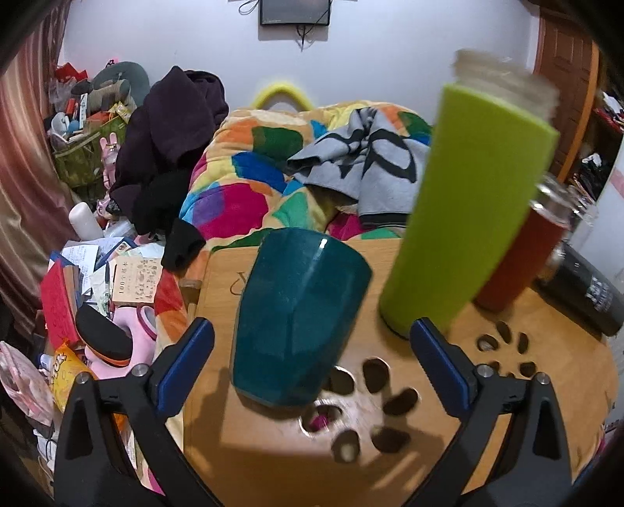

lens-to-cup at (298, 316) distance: 4.3 inches.
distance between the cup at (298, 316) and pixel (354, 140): 17.8 inches.
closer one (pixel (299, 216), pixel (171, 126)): Pixel (299, 216).
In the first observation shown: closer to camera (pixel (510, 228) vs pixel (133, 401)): Pixel (133, 401).
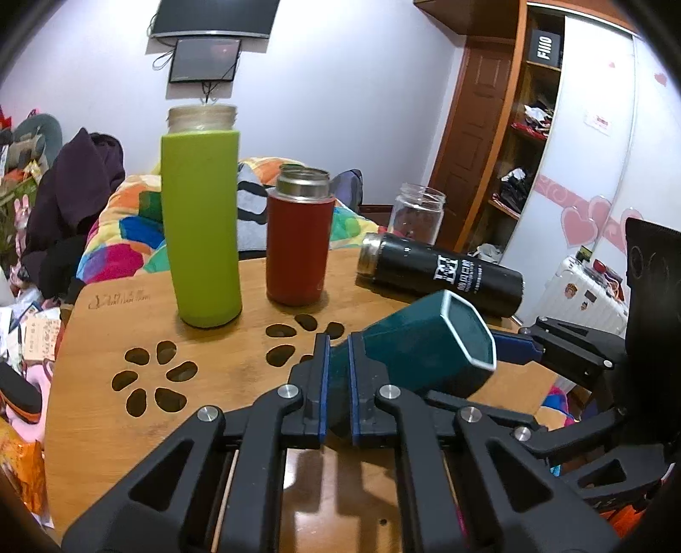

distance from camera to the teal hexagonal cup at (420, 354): 4.1 inches.
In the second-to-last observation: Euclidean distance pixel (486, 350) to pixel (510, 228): 4.8 inches.
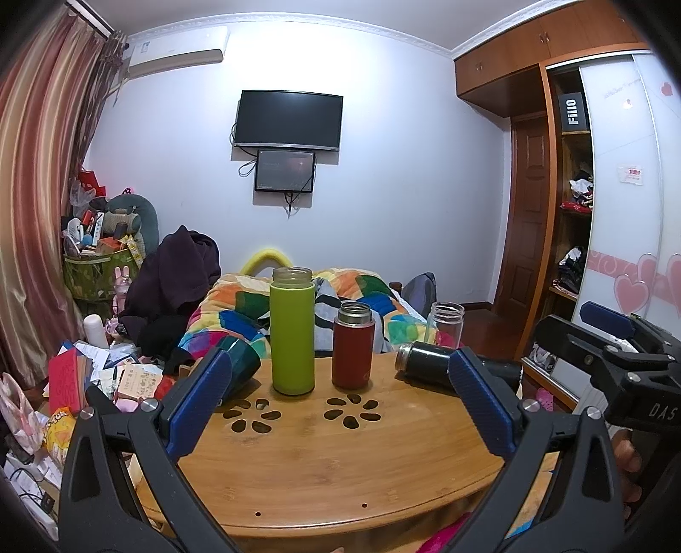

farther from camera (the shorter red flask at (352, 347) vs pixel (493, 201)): Pixel (493, 201).
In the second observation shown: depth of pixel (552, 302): 28.6 inches.
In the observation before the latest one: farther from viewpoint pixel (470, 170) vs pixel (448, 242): Pixel (448, 242).
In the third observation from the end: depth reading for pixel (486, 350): 5.9 inches.
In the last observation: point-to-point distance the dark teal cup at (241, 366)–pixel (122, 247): 62.0 inches.
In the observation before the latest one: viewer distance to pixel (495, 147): 46.0 inches.
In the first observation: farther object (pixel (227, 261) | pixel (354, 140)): Pixel (354, 140).
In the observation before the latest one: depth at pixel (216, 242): 7.2 inches.
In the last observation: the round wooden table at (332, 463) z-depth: 9.0 inches.
